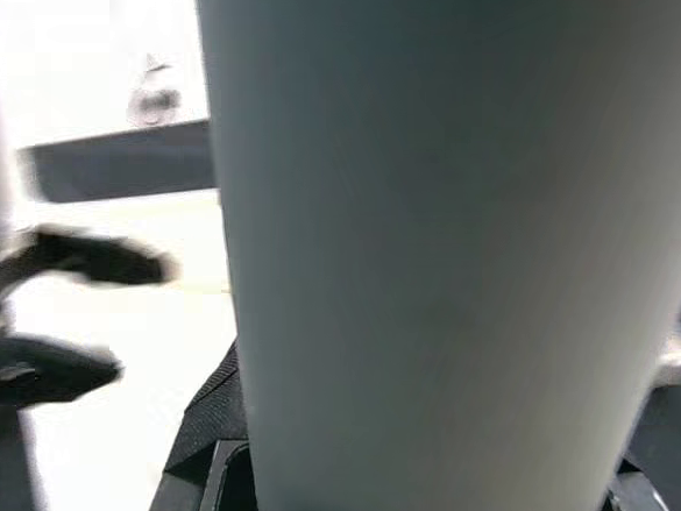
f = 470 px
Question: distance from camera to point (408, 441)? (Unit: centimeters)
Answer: 5.2 centimeters

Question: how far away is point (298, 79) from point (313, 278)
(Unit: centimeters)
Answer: 1.9 centimeters

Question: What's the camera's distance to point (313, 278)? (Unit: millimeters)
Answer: 48 millimeters

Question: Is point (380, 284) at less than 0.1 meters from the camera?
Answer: Yep

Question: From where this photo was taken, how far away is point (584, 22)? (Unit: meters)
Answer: 0.034 meters

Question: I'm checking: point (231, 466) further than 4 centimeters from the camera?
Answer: Yep

